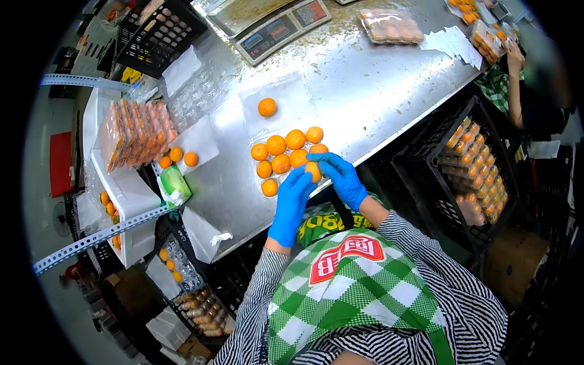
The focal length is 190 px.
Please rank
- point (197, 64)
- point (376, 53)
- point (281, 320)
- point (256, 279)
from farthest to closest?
point (197, 64) > point (376, 53) > point (256, 279) > point (281, 320)

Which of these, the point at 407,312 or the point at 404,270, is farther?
the point at 404,270

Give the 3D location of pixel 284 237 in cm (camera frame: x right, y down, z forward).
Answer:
(-4.1, 10.9, 37.3)

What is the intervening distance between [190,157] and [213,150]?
8.7 centimetres

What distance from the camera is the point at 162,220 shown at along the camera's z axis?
573mm

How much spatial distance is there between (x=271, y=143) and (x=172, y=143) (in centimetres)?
42.1

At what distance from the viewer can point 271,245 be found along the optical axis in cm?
36.7

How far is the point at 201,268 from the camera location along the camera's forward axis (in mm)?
577

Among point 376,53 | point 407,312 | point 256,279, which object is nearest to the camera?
point 407,312

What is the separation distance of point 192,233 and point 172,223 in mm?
92

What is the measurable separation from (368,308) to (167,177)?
0.690 m

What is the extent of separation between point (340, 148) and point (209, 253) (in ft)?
1.968

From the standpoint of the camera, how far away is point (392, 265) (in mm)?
201

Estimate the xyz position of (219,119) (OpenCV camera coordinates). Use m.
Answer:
(-0.287, -0.218, 0.553)

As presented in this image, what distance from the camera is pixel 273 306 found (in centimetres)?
20.5

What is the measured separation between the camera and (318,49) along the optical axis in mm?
484

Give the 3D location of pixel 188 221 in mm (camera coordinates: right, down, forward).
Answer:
(-447, 142, 607)

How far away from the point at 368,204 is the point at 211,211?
1.689 feet

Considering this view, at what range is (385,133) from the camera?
1.622 ft

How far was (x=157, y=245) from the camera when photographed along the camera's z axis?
59.9 centimetres

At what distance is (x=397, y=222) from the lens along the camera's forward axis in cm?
34.0

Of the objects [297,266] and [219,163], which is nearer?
[297,266]

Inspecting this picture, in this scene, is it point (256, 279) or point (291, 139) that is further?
point (291, 139)
